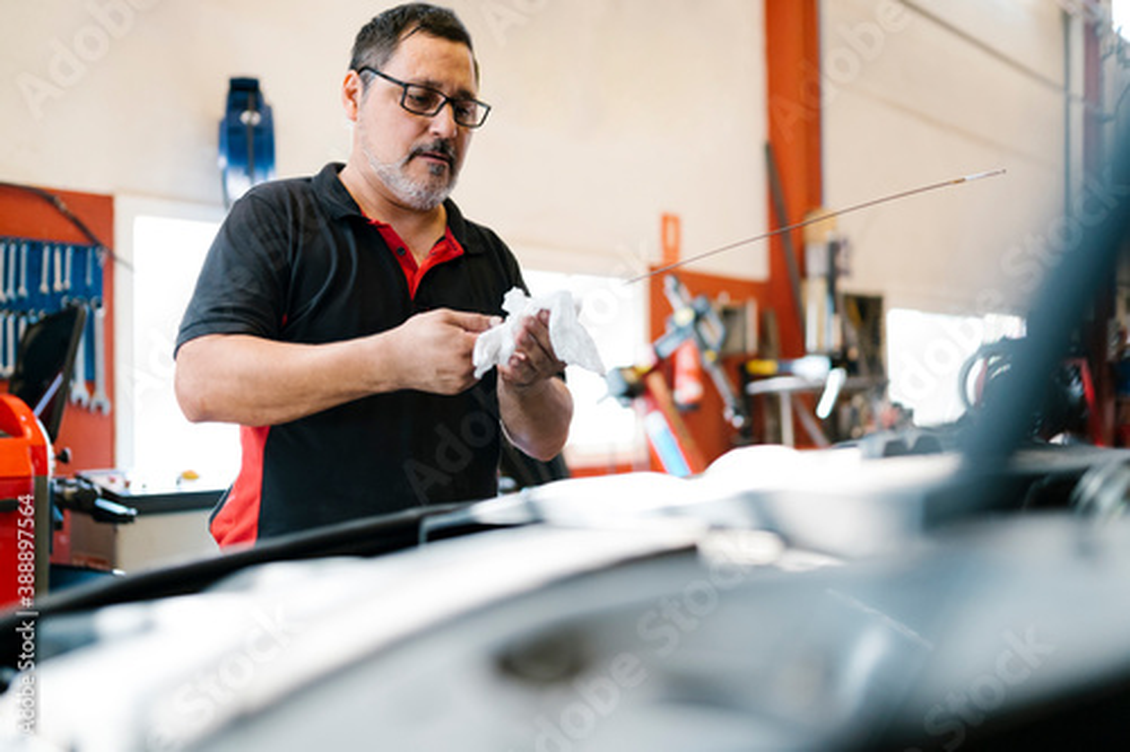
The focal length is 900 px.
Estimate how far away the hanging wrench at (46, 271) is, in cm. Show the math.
Opposite edges: (47, 242), (48, 294)
Real size parallel to the image plane ~ 16.5 cm
Size in pixels = sqrt((48 - 47)**2 + (294 - 242)**2) = 52 px
Depth = focal length * real size / size in pixels = 900 * 16.5 / 52 = 285.6 cm
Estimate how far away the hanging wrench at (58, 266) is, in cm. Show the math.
Opposite edges: (57, 247), (57, 291)
Real size parallel to the image plane ~ 14.5 cm
Size in pixels = 291 - 247 = 44 px
Depth = focal length * real size / size in pixels = 900 * 14.5 / 44 = 296.6 cm
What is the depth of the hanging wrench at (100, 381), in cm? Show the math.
Opposite edges: (100, 306), (100, 413)
Real size parallel to the image plane ~ 35.5 cm
Size in pixels = 413 - 306 = 107 px
Depth = focal length * real size / size in pixels = 900 * 35.5 / 107 = 298.6 cm
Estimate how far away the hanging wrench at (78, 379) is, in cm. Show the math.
Opposite edges: (80, 305), (79, 405)
Real size parallel to the image plane ~ 32.6 cm
Size in pixels = sqrt((80 - 79)**2 + (405 - 305)**2) = 100 px
Depth = focal length * real size / size in pixels = 900 * 32.6 / 100 = 293.4 cm
